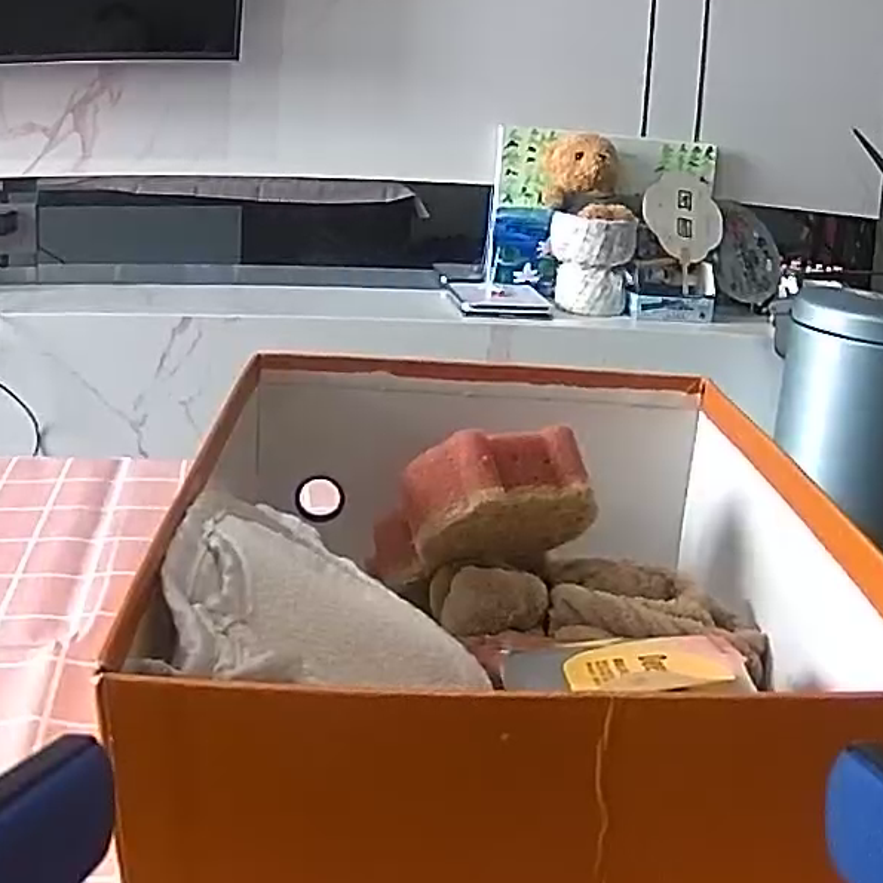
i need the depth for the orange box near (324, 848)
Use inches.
About 9.3 in from the camera.
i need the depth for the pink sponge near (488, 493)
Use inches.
About 15.8 in from the camera.
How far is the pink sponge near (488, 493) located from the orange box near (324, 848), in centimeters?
About 18.5 cm apart.
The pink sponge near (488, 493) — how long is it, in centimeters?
Estimated 7.8 cm.
